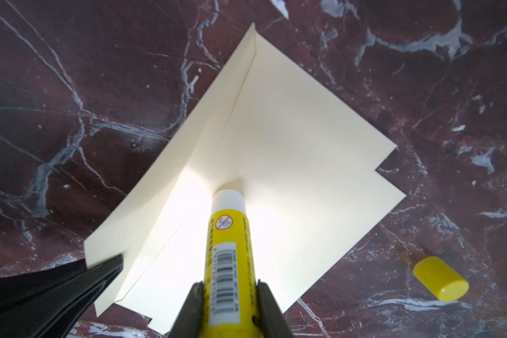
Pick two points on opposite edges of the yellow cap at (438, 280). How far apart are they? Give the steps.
Actual size ≈ 2.5 cm
Edge pixels: (429, 290), (451, 268)
Size in pixels = √((451 − 429)² + (290 − 268)²) = 31 px
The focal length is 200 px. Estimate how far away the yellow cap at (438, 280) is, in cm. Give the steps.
Depth = focal length × actual size ÷ size in pixels = 200 × 2.5 ÷ 31 = 16.1 cm
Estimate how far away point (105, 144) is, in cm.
12.2
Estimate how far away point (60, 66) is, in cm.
10.4
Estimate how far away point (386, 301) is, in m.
0.210
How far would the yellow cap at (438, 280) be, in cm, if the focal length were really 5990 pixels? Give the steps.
Depth = focal length × actual size ÷ size in pixels = 5990 × 2.5 ÷ 31 = 483.1 cm
